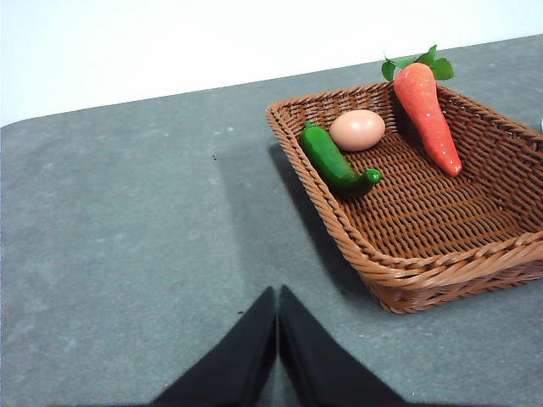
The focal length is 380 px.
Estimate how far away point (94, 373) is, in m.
0.247
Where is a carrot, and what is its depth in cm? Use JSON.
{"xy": [431, 114], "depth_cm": 39.0}
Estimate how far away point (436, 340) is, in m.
0.242
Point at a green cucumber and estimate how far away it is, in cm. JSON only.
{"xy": [335, 161], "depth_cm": 36.2}
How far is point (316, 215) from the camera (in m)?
0.361
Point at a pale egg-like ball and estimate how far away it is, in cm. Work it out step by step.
Location: (358, 131)
Opposite edges: (353, 110), (361, 150)
Apparent size = sqrt((361 - 353)^2 + (150 - 110)^2) = 41 px
Actual size: about 4.5 cm
Distance from the camera = focal length * actual size / apparent size = 380 * 4.5 / 41 = 41.7 cm
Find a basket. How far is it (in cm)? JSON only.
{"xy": [423, 279], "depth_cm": 19.9}
